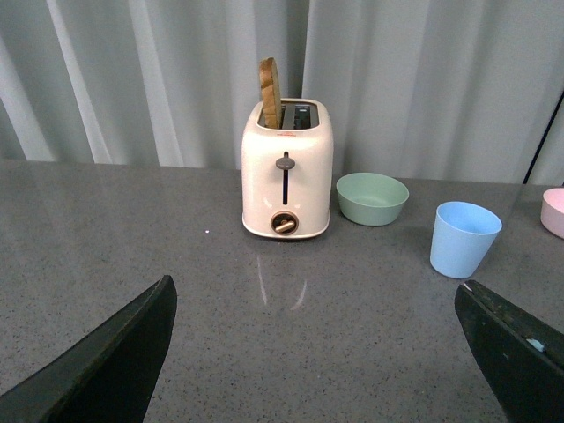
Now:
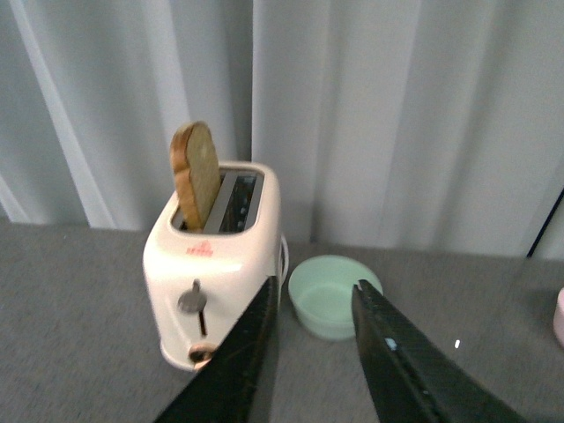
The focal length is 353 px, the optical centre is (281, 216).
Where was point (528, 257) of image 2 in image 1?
[523, 185]
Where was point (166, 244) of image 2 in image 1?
[260, 132]
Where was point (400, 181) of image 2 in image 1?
[419, 117]
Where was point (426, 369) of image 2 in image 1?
on the gripper
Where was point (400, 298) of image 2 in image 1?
[421, 206]
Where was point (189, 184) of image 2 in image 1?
[271, 96]
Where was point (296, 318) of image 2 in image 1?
[341, 215]
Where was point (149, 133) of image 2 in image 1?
[217, 81]
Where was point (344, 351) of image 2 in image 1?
[381, 232]
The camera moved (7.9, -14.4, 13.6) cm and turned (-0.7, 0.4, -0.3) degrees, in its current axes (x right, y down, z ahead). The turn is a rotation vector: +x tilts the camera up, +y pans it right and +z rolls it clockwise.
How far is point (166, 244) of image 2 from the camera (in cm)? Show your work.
Match in image 1: (260, 132)
Lens distortion: small
With the camera's turn undone = (260, 132) rotated by (0.7, -0.4, 0.3) degrees = (258, 127)
Parallax in y = 127 - 244 = -117 px
Pixels from centre = 127 - 216 = -89 px
Depth = (focal length * move down - pixels from centre * move ahead) / parallax = (353 * (-14.4) - (-89) * 13.6) / (-117) = (-5083.2 - (-1210.4)) / (-117) = -3872.8 / (-117) = 33.1 cm
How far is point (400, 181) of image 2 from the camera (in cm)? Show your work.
Match in image 1: (419, 117)
Lens distortion: small
With the camera's turn undone = (419, 117) rotated by (0.7, -0.4, 0.3) degrees = (417, 113)
Parallax in y = 113 - 181 = -68 px
Pixels from centre = 113 - 216 = -103 px
Depth = (focal length * move down - pixels from centre * move ahead) / parallax = (353 * (-14.4) - (-103) * 13.6) / (-68) = (-5083.2 - (-1400.8)) / (-68) = -3682.4 / (-68) = 54.2 cm
